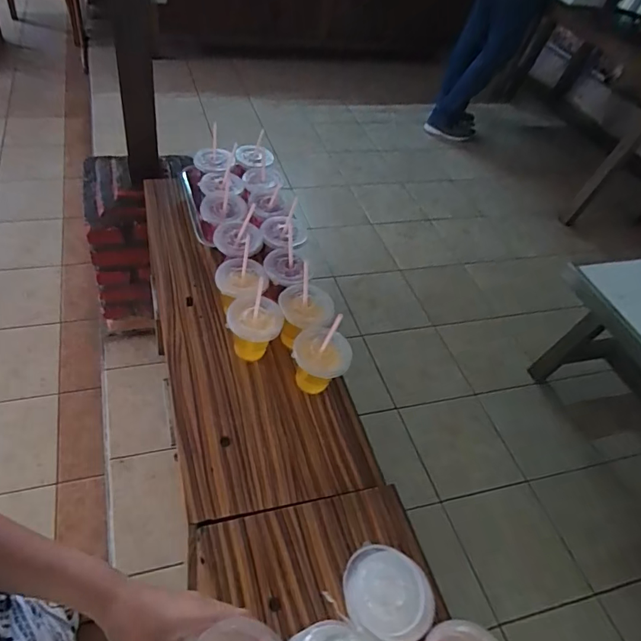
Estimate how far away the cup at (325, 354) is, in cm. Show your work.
Edge pixels: (342, 314), (306, 393)
Real size ≈ 13.8 cm
Apparent size = √((342 - 306)² + (393 - 314)²) = 87 px
Focal length ≈ 450 px
Depth = focal length · real size / apparent size = 450 · 13.8 / 87 = 71.4 cm
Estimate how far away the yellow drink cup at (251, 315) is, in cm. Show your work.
Edge pixels: (234, 349), (279, 306)
Real size ≈ 10.4 cm
Apparent size = √((279 - 234)² + (349 - 306)²) = 62 px
Depth = focal length · real size / apparent size = 450 · 10.4 / 62 = 75.5 cm
